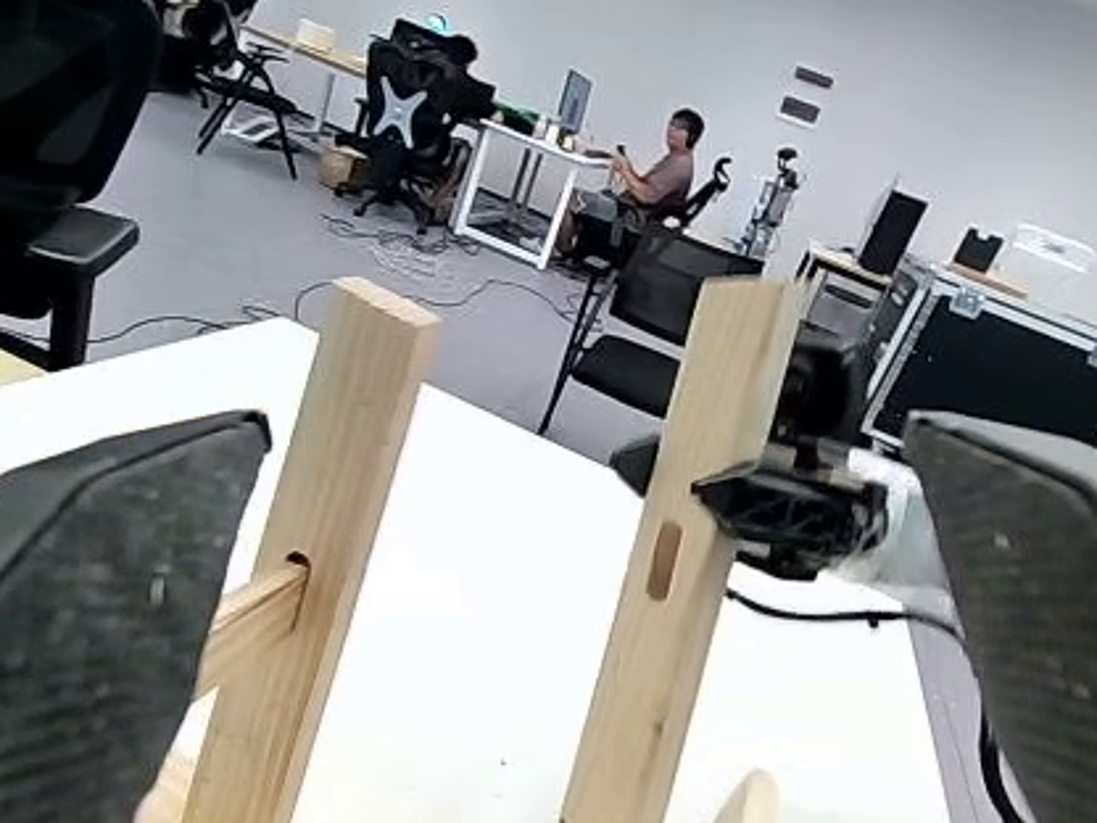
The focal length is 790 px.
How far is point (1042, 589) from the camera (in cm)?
6.9
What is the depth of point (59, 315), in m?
1.037
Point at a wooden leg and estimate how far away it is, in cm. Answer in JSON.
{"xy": [744, 325], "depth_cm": 30.6}
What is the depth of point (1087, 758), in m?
0.063
